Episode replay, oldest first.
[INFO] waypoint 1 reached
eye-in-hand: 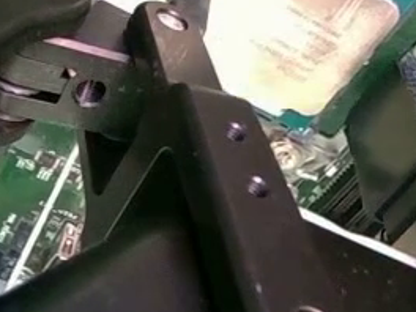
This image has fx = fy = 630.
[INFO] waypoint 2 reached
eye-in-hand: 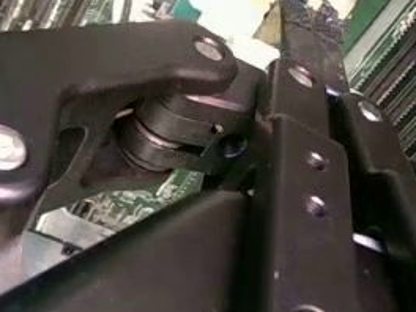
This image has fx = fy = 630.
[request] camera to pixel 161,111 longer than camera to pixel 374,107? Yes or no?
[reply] No.
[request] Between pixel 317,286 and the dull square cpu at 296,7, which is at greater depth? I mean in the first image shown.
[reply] dull square cpu at 296,7
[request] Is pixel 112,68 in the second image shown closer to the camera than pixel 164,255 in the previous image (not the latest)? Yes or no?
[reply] No.
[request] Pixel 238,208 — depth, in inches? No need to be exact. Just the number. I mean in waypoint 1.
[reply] 3
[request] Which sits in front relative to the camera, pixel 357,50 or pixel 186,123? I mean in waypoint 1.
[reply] pixel 186,123
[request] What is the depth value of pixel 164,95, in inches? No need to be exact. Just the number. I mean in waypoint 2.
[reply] 4
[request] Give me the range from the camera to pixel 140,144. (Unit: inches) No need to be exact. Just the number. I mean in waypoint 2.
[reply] 4
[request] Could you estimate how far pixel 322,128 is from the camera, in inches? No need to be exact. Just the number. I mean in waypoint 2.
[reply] 4
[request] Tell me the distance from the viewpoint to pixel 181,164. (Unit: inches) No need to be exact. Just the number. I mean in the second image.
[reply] 4
